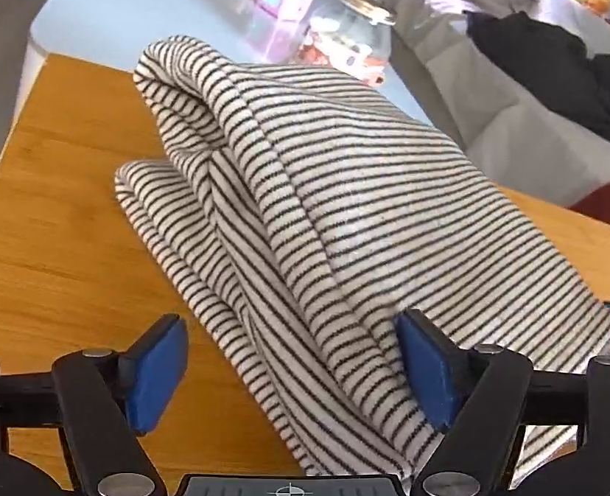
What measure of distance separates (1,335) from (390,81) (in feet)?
2.821

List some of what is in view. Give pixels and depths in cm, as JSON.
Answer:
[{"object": "wooden desk", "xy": [65, 238], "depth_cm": 20.0}, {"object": "striped garment", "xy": [323, 216], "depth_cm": 15.7}]

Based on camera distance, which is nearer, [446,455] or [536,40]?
[446,455]

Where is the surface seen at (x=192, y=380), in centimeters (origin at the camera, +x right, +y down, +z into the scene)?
(-3.8, 4.6, 18.4)

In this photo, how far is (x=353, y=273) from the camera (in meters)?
0.153

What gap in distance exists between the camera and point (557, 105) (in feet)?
4.368

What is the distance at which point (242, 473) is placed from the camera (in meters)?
0.166

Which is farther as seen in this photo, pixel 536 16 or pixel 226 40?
pixel 536 16

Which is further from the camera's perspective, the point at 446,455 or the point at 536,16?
the point at 536,16

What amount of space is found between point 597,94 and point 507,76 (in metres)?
0.263

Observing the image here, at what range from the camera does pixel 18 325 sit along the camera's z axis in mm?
164

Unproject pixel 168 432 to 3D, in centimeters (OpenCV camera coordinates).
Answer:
(-4.2, 5.9, 16.4)

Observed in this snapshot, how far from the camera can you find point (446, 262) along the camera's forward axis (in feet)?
0.570

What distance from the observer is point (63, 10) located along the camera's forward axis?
58.7 centimetres

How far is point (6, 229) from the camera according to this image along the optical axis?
0.188 m

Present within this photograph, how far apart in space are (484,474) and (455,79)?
1.632m

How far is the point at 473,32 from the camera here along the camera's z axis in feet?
5.123

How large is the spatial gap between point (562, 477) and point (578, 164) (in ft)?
3.951
